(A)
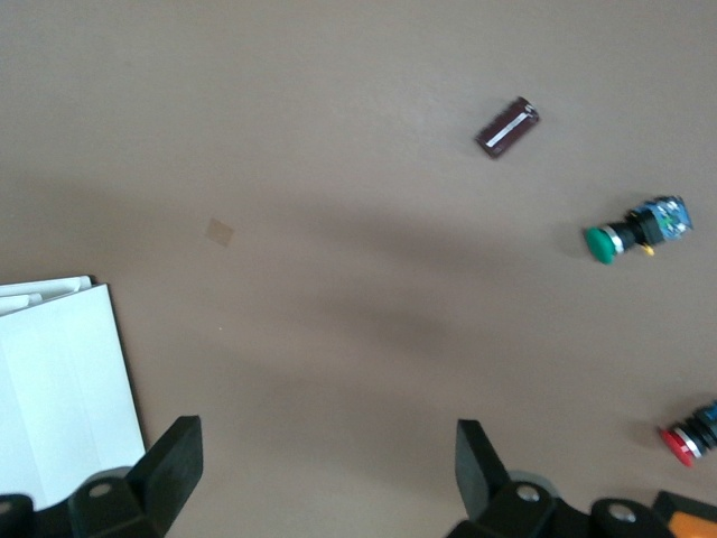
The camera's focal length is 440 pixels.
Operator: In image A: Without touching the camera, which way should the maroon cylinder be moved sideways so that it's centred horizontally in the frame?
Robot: left
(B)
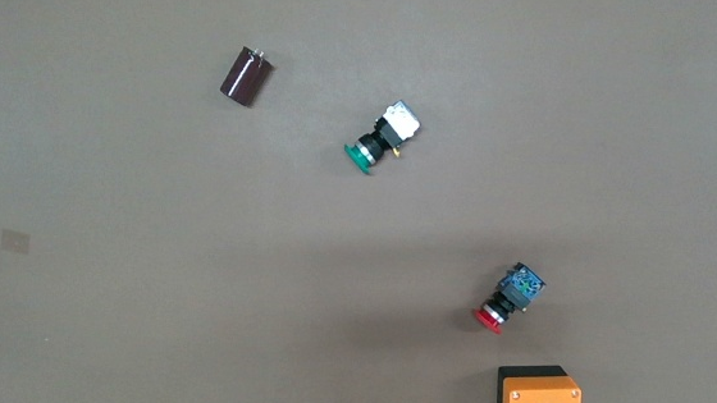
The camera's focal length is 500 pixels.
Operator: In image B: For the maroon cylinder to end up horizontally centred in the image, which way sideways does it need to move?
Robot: right
